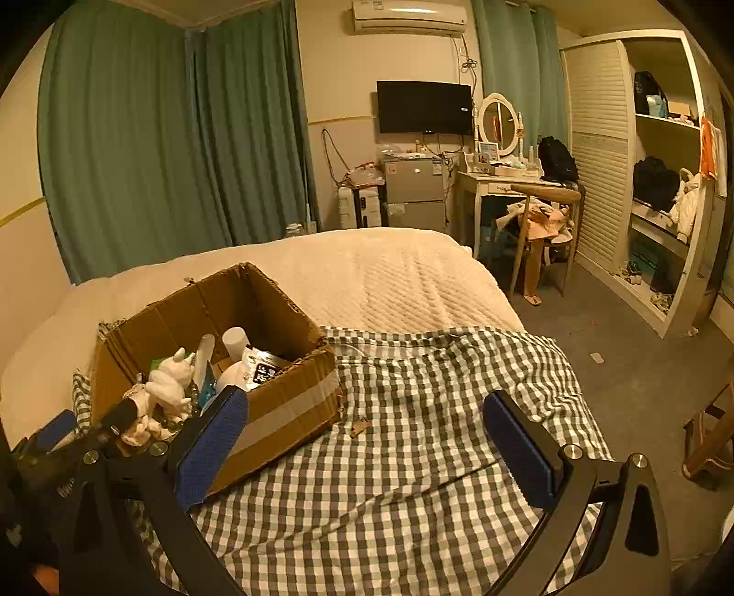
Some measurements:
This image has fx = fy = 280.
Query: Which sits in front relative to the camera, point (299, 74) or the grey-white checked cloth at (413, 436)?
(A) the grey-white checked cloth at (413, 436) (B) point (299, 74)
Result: (A)
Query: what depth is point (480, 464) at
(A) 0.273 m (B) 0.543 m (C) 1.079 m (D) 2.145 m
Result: (A)
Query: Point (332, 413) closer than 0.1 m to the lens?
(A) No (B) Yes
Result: (A)
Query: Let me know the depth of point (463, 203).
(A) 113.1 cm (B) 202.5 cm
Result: (B)
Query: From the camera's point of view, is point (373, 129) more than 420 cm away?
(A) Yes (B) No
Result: (B)
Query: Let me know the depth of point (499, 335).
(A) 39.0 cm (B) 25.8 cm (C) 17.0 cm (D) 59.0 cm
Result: (A)
